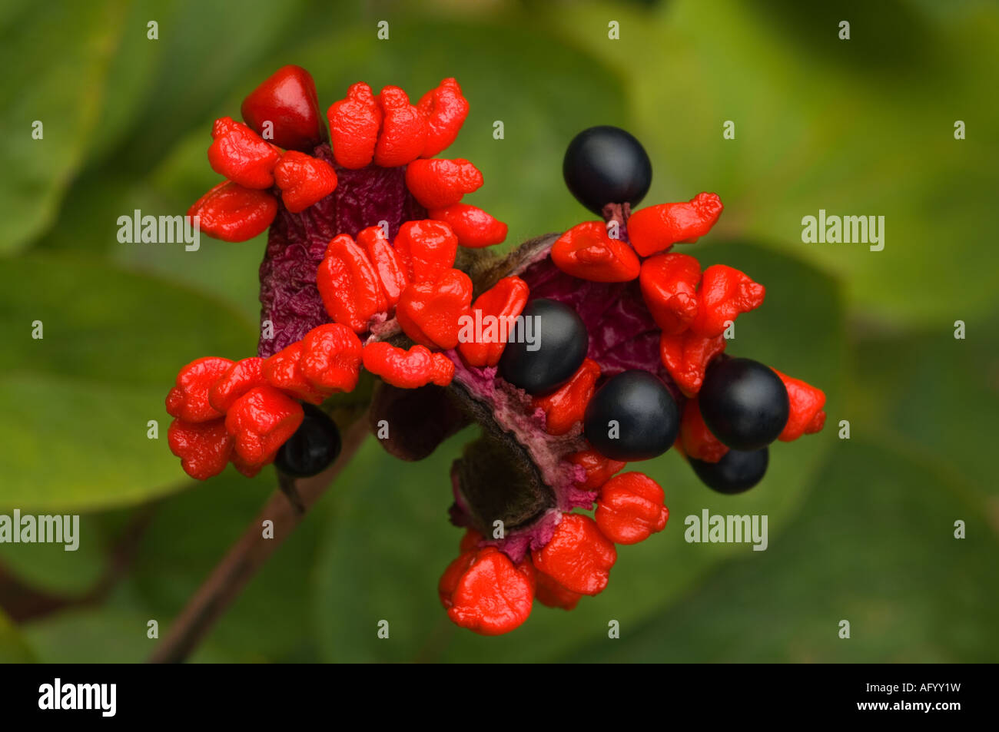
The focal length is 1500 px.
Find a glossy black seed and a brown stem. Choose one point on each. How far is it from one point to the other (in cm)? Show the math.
Glossy black seed: at (549, 345), depth ≈ 11.5 cm
Brown stem: at (250, 555), depth ≈ 14.1 cm
Difference across the image ≈ 3.3 cm
Depth difference = 14.1 - 11.5 = 2.6 cm
Distance = √(difference across the image² + depth difference²) = √(3.3² + 2.6²) = 4.2 cm
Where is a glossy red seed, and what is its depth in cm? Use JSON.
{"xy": [350, 285], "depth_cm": 11.7}
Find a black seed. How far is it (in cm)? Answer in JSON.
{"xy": [632, 418], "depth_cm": 11.4}
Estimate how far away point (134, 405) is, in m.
0.183
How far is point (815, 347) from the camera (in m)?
0.190
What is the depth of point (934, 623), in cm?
20.7
